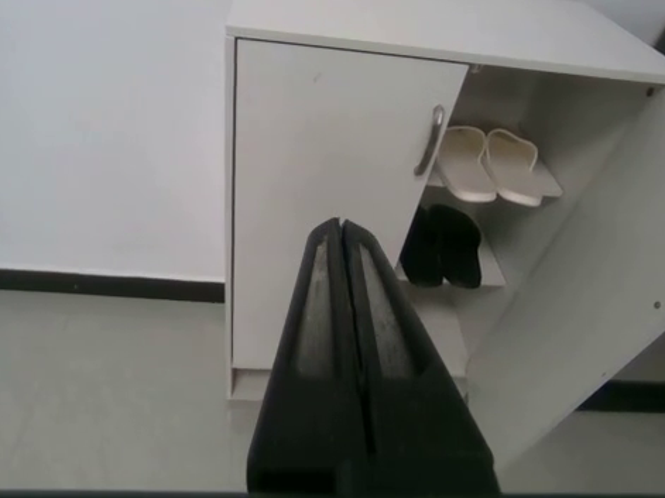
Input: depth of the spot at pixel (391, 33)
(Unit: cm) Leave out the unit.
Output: 34.6
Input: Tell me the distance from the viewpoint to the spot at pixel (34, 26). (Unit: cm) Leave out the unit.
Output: 48.9
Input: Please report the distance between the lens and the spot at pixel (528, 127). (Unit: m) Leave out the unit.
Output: 0.593
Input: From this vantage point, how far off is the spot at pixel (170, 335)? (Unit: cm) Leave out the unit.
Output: 75.0
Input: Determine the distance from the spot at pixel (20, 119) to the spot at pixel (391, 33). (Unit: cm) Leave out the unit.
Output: 48.3
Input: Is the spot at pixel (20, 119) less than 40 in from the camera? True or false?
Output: True
